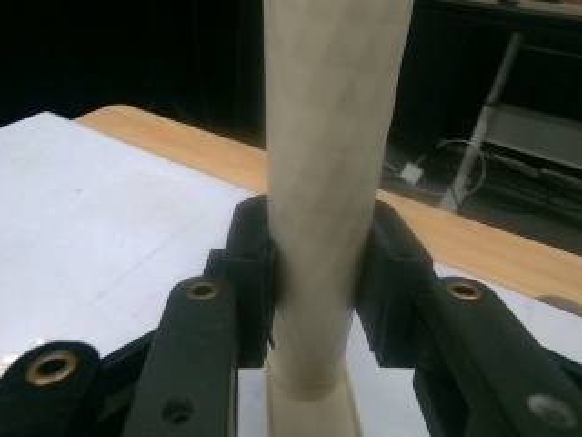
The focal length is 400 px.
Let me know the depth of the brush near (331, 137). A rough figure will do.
7 cm
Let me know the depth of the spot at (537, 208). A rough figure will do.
159 cm
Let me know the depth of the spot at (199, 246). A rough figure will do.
29 cm
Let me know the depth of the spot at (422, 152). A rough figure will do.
168 cm
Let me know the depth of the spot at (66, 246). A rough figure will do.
28 cm
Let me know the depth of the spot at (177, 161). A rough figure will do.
42 cm
